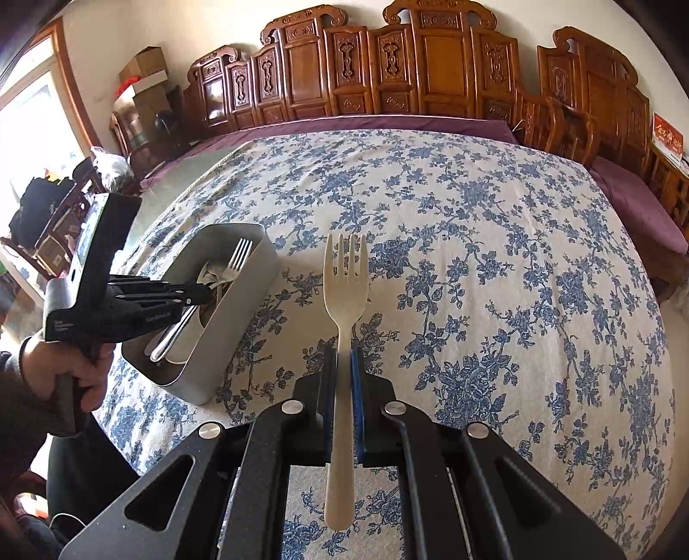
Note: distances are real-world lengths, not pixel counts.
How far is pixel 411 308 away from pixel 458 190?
0.237 metres

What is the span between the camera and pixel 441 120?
89.3 centimetres

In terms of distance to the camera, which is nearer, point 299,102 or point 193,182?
point 193,182

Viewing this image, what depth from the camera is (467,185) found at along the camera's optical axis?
1.226ft

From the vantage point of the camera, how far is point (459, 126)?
83.1cm

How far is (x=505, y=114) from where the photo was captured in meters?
0.821

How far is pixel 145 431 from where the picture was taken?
8.02 inches

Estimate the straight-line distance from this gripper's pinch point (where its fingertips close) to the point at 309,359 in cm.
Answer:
11.7

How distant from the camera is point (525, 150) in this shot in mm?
454

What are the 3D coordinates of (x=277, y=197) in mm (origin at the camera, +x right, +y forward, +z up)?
(-113, 427, 161)

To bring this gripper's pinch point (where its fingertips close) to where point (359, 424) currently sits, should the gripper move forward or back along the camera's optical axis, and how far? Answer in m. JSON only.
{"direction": "back", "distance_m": 0.053}

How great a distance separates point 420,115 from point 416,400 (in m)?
1.186

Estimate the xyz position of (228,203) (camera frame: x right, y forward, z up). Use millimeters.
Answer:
(-220, 461, 168)

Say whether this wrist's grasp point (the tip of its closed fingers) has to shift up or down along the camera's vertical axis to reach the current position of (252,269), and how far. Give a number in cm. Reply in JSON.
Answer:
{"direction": "up", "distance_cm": 5.9}

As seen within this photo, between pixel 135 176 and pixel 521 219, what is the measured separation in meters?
2.026

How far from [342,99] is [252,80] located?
613 millimetres

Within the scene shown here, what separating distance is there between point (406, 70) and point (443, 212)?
1059mm

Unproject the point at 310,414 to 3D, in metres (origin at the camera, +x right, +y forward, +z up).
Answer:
(-0.011, 0.080, -0.041)

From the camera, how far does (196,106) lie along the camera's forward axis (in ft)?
4.436

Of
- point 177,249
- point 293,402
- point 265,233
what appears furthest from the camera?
point 177,249

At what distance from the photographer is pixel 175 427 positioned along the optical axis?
20.7cm

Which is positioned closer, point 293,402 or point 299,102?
point 293,402

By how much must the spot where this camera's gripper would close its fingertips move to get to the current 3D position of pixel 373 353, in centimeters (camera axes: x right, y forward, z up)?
(2.6, 10.2, -1.9)

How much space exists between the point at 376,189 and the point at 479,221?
0.552 ft

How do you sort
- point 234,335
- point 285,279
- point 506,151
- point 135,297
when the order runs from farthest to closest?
1. point 506,151
2. point 285,279
3. point 234,335
4. point 135,297

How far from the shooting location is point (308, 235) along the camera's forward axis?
0.350 metres

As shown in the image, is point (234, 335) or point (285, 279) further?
point (285, 279)
